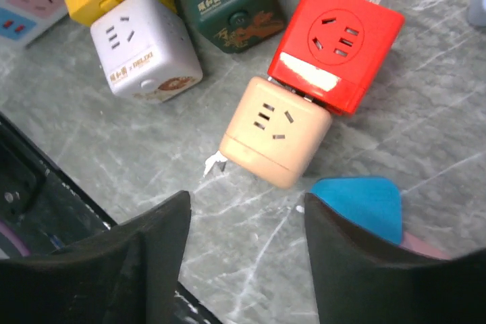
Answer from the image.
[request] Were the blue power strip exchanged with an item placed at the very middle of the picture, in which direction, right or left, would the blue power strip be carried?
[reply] Right.
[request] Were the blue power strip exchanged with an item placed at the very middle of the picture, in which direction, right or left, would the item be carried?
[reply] Left.
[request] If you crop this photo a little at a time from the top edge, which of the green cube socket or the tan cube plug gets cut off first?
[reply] The green cube socket.
